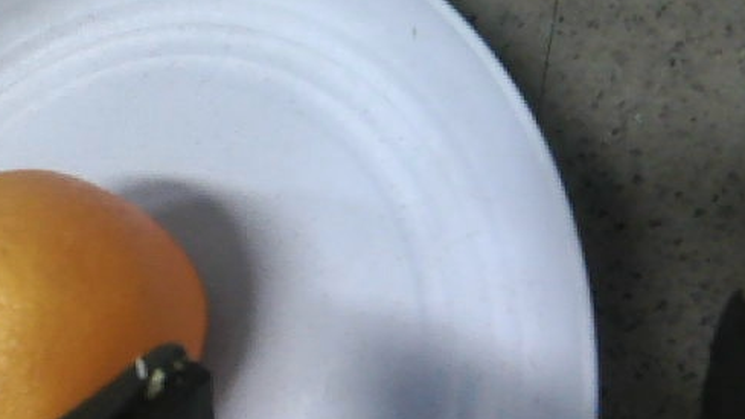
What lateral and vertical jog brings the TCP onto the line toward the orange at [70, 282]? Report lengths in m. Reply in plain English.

Just 0.071 metres left and 0.005 metres up.

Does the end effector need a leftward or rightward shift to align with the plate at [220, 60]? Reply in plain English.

Confirmed: left.

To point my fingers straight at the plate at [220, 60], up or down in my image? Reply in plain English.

Up.

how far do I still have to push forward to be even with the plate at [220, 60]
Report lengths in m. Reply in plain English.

Around 0.101 metres to go.

